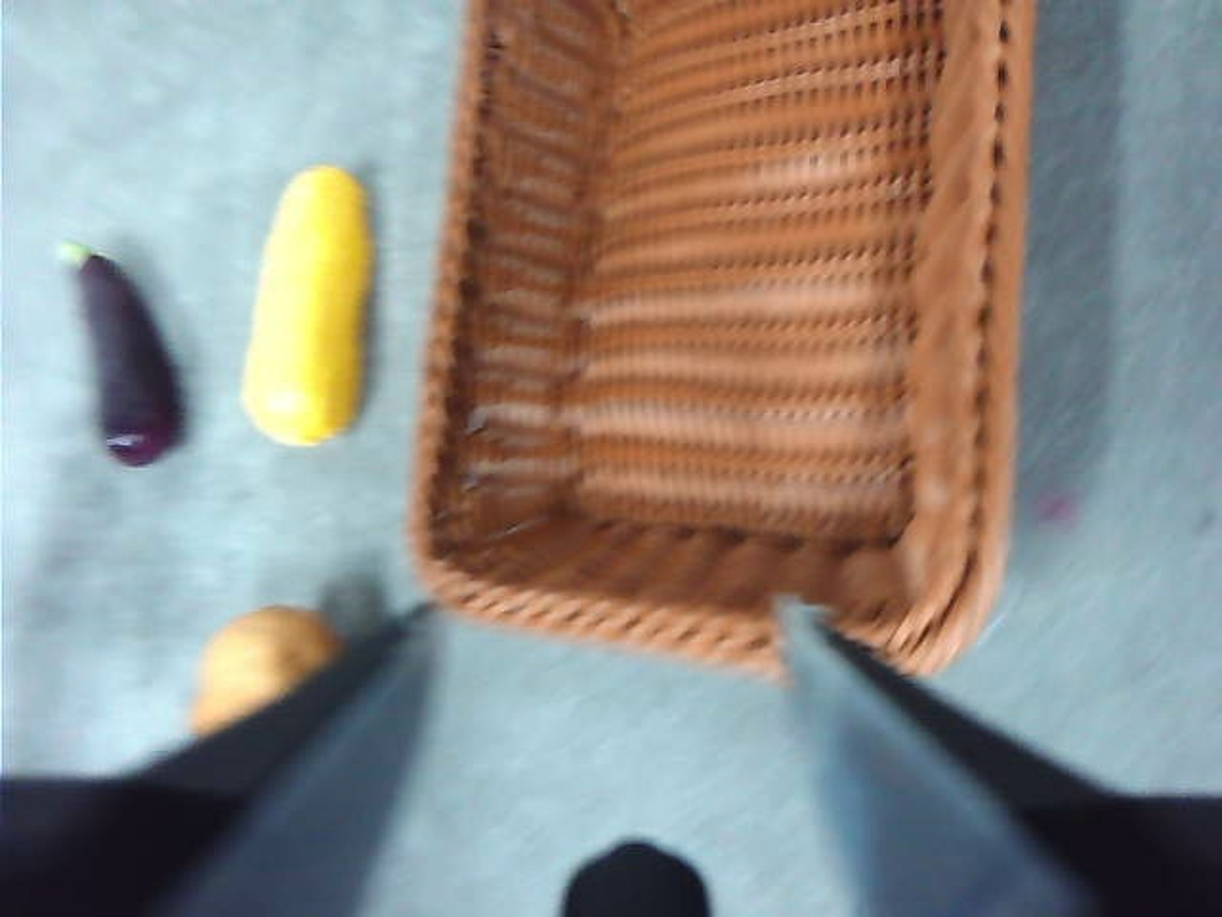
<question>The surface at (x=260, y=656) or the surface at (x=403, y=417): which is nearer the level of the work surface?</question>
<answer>the surface at (x=403, y=417)</answer>
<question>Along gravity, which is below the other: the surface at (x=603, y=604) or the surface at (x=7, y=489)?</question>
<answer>the surface at (x=7, y=489)</answer>
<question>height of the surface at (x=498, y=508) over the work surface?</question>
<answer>approximately 4.4 centimeters</answer>
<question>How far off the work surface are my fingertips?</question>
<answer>approximately 16.8 centimeters</answer>
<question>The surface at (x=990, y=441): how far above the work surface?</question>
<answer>approximately 5.8 centimeters</answer>
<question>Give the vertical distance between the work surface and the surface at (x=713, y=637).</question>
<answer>approximately 6.3 centimeters</answer>
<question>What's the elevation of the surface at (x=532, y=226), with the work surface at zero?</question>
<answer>approximately 4.0 centimeters</answer>
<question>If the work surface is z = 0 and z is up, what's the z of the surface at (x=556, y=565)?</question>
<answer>approximately 4.5 centimeters</answer>
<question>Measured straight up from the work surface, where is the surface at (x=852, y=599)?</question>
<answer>approximately 3.7 centimeters</answer>
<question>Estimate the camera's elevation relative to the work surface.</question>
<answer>approximately 28.6 centimeters</answer>
